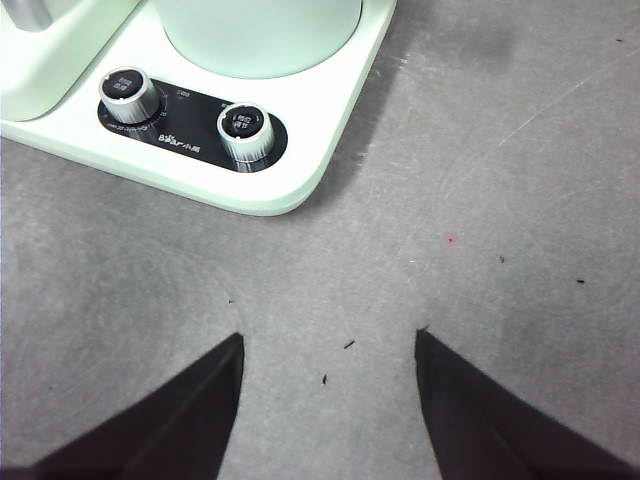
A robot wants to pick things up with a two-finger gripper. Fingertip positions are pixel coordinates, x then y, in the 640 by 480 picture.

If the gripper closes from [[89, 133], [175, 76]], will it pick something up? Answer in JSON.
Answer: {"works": true}

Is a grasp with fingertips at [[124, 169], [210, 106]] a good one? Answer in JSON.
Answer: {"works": false, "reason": "misses"}

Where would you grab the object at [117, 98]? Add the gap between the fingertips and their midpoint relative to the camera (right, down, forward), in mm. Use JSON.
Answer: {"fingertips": [[94, 119], [171, 86]], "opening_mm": 55, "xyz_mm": [-132, -92, 308]}

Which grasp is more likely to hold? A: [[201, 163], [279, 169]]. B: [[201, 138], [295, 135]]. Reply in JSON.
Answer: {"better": "B", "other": "slips"}

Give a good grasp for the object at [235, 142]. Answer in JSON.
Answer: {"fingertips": [[207, 147], [288, 129]]}

